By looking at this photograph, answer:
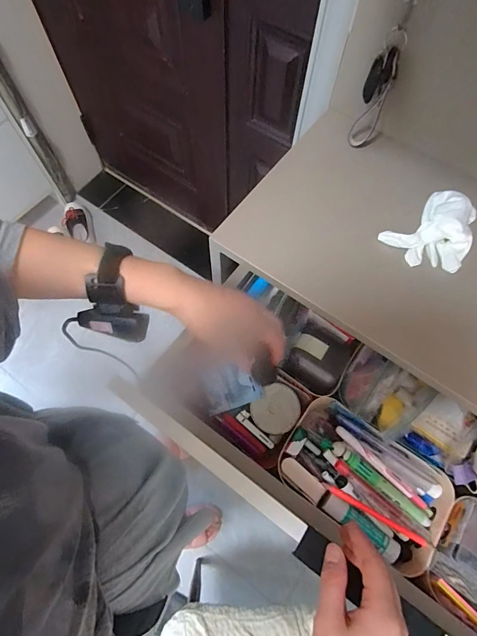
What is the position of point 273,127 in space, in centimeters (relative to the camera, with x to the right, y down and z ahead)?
(9.9, -53.2, 96.5)

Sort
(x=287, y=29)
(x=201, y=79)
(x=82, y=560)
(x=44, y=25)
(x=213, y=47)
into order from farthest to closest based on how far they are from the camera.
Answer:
(x=44, y=25)
(x=201, y=79)
(x=213, y=47)
(x=287, y=29)
(x=82, y=560)

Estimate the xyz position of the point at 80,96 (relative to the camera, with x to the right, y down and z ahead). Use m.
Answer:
(-0.667, -0.934, 1.457)

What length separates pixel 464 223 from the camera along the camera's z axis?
16.92 inches

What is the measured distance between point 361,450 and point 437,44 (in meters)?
0.511

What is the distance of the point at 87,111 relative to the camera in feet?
4.934

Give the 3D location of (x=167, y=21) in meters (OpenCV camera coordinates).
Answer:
(-0.187, -0.777, 0.907)

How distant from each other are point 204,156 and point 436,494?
4.191 feet

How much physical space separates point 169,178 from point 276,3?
93.0 cm

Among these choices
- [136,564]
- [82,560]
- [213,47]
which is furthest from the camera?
[213,47]

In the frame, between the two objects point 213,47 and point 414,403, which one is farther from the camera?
point 213,47

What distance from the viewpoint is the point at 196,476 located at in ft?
4.052

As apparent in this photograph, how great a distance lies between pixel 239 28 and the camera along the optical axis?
0.814 metres

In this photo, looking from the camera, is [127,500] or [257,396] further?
[257,396]

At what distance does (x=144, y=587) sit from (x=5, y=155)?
155.9cm

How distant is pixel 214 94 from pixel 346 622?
1206 millimetres

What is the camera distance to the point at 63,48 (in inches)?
49.67

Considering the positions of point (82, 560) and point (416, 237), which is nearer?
point (82, 560)

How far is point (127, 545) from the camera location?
0.363 m

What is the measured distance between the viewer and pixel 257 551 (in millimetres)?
1193

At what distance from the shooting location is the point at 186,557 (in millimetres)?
1172

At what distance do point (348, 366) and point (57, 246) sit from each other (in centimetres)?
39.7

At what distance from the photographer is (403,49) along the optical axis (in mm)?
430
